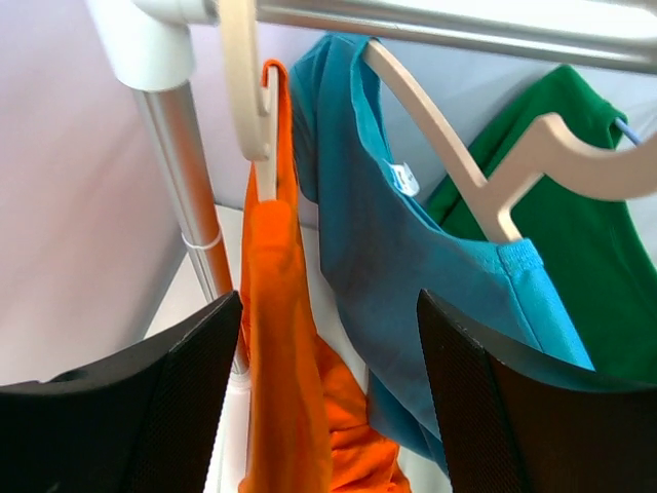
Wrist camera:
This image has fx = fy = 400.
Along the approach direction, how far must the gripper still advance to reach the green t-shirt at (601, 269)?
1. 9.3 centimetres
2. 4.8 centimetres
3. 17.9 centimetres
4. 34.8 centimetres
1. 9.3 centimetres
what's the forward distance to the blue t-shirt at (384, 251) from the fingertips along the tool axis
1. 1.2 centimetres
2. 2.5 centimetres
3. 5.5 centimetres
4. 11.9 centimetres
4. 11.9 centimetres
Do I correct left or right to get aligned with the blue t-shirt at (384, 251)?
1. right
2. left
1. right
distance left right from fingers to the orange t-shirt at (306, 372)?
0.9 centimetres left
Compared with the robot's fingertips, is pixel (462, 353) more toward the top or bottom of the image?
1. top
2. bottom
2. bottom
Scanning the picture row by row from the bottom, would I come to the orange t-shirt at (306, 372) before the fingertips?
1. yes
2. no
1. yes
